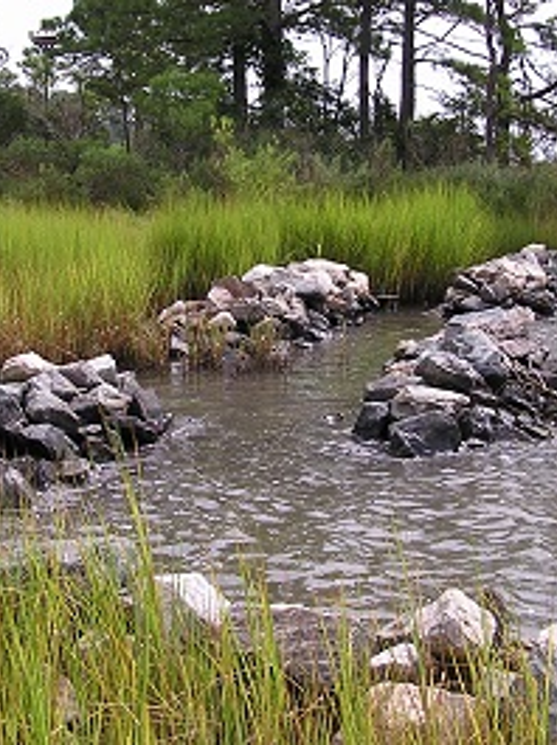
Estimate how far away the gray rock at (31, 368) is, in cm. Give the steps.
Opposite edges: (0, 379), (54, 363)
True size ≈ 31.6 cm
Size in pixels = √((54 − 0)² + (379 − 363)²) = 56 px
Focal length ≈ 1250 px
Distance from the camera = focal length × true size / size in pixels = 1250 × 31.6 / 56 = 705.4 cm
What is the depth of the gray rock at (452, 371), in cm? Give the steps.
Opposite edges: (415, 363), (484, 382)
True size ≈ 38.8 cm
Size in pixels = √((484 − 415)² + (382 − 363)²) = 72 px
Distance from the camera = focal length × true size / size in pixels = 1250 × 38.8 / 72 = 673.6 cm
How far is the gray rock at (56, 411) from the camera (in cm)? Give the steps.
Opposite edges: (24, 404), (81, 422)
True size ≈ 29.0 cm
Size in pixels = √((81 − 24)² + (422 − 404)²) = 60 px
Distance from the camera = focal length × true size / size in pixels = 1250 × 29.0 / 60 = 604.2 cm
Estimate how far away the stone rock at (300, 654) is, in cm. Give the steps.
Opposite edges: (229, 620), (369, 651)
True size ≈ 32.9 cm
Size in pixels = √((369 − 229)² + (651 − 620)²) = 143 px
Distance from the camera = focal length × true size / size in pixels = 1250 × 32.9 / 143 = 287.6 cm
